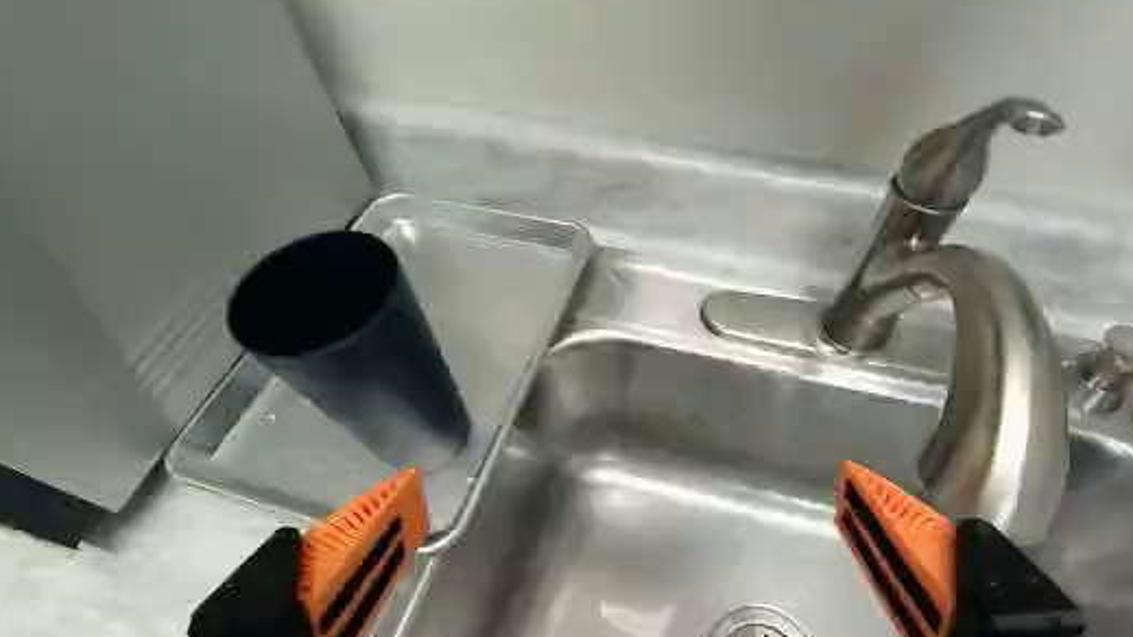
Can you estimate how wide the dark cup at (328, 310) actually is in cm? 8 cm
From end to end, how long is the dark cup at (328, 310) in cm? 16 cm
I need to know which is nearer the camera, the dark cup at (328, 310) or the metal tray at (492, 273). The dark cup
How far off is the faucet at (992, 463) from whoever took this picture in cm? 20 cm
how far between the faucet at (992, 463) and the dark cup at (328, 310)
Use cm. 35 cm
